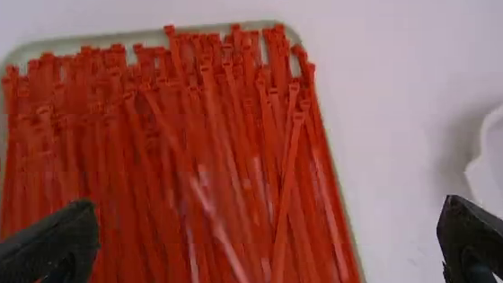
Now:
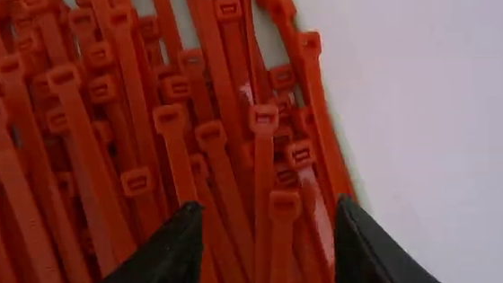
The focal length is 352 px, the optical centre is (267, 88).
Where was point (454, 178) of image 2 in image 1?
[362, 131]
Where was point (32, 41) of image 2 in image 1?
[212, 51]
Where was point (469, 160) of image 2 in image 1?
[369, 125]
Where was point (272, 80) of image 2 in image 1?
[295, 79]
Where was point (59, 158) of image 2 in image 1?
[220, 91]
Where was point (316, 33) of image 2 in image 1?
[314, 64]
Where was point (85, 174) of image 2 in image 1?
[230, 97]
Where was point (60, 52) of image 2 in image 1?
[221, 56]
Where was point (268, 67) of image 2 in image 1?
[293, 76]
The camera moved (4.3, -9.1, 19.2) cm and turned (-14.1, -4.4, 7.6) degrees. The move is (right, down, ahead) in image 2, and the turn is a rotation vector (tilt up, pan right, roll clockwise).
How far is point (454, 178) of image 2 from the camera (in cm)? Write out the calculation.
Match in image 1: (362, 131)
Lens distortion: small
Without the rotation = (362, 131) rotated by (14.1, 4.4, -7.6) degrees = (391, 29)
Shift in y = 29 - 178 = -149 px
Pixels from centre = 29 - 88 = -59 px
Depth = (focal length * move down - pixels from centre * move ahead) / shift = (352 * (-9.1) - (-59) * 19.2) / (-149) = (-3203.2 - (-1132.8)) / (-149) = -2070.4 / (-149) = 13.9 cm
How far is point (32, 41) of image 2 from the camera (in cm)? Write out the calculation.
Match in image 1: (212, 51)
Lens distortion: small
Without the rotation = (212, 51) rotated by (14.1, 4.4, -7.6) degrees = (227, -33)
Shift in x = 227 - 32 = 195 px
Pixels from centre = 227 - 267 = -40 px
Depth = (focal length * move right - pixels from centre * move ahead) / shift = (352 * 4.3 - (-40) * 19.2) / 195 = (1513.6 - (-768)) / 195 = 2281.6 / 195 = 11.7 cm
